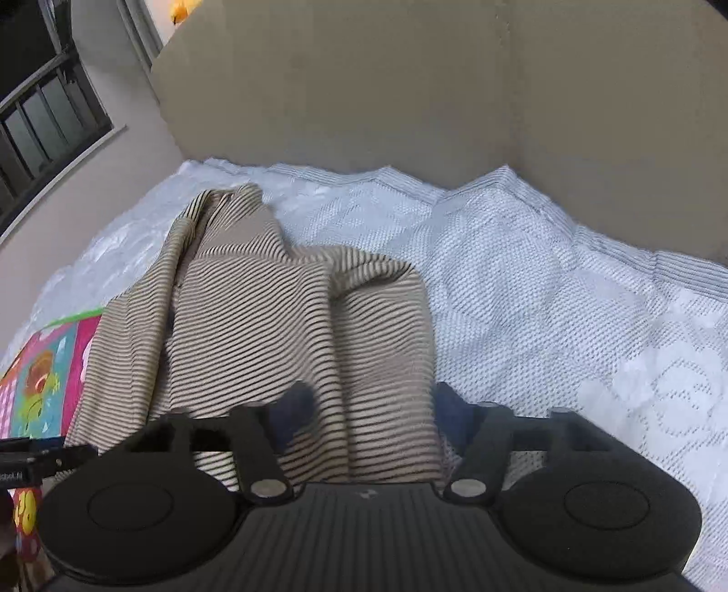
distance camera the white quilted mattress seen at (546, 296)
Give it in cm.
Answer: 15.3 centimetres
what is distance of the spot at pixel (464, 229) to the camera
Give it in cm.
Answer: 19.3 centimetres
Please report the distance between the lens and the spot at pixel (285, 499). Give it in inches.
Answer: 2.1 inches
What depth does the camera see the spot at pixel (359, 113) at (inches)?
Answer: 11.5 inches
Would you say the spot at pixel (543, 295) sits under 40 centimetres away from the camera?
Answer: Yes
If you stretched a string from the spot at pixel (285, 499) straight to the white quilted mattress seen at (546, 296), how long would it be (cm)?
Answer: 15.2 centimetres
